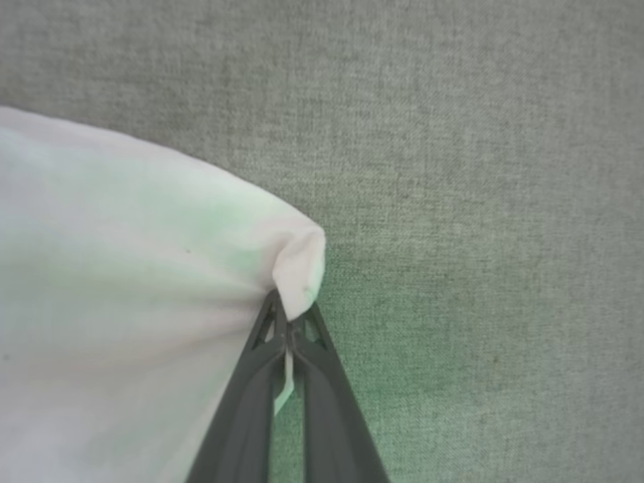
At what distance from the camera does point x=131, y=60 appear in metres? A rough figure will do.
0.08m
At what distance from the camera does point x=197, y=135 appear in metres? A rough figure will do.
0.08m
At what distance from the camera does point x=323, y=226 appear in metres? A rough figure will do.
0.10m
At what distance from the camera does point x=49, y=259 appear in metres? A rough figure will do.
0.07m
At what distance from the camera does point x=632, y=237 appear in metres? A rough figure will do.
0.14m
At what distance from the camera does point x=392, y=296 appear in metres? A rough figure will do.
0.10m
